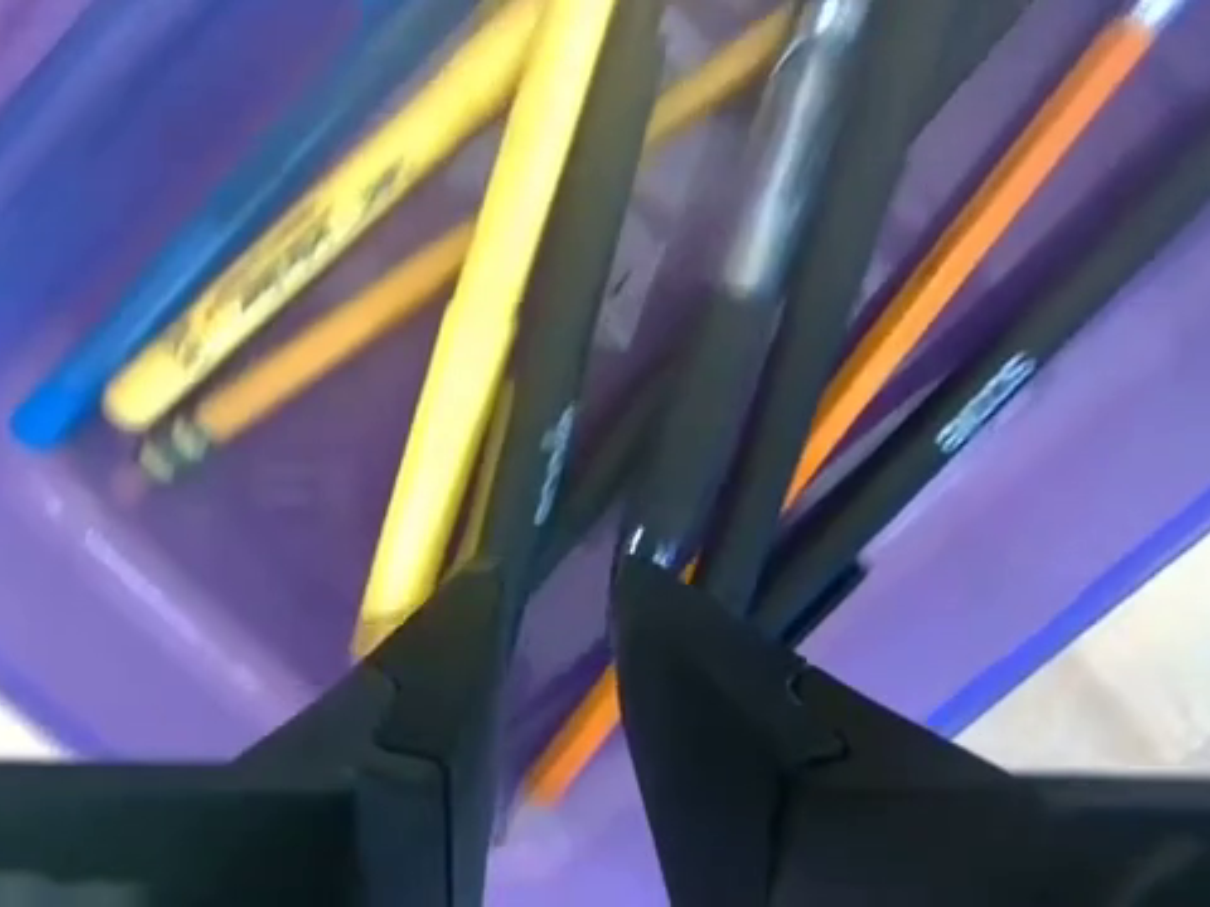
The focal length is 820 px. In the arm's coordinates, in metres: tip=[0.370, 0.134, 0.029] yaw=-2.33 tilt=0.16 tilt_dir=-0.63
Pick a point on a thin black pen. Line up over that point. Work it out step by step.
Thin black pen: pixel (565, 379)
Spot straight below the gripper: (555, 551)
Error right in the image ≈ 0.001 m
Error up in the image ≈ 0.027 m
Image right, in the arm's axes = (cos(yaw), sin(yaw)) = (cos(-2.33), sin(-2.33)) = (-0.688, -0.725)
Image up, in the arm's axes = (-sin(yaw), cos(yaw)) = (0.725, -0.688)
Move = error right * image right + error up * image up = 0.001 * (-0.688, -0.725) + 0.027 * (0.725, -0.688) = (0.019, -0.019) m
Target = tip + move = (0.370, 0.134) + (0.019, -0.019) = (0.389, 0.115) m
Distance to move = sqrt(0.019^2 + (-0.019)^2) = 0.027 m
Lined up to begin with (within 0.02 m)? 0.027 >= 0.02, so no
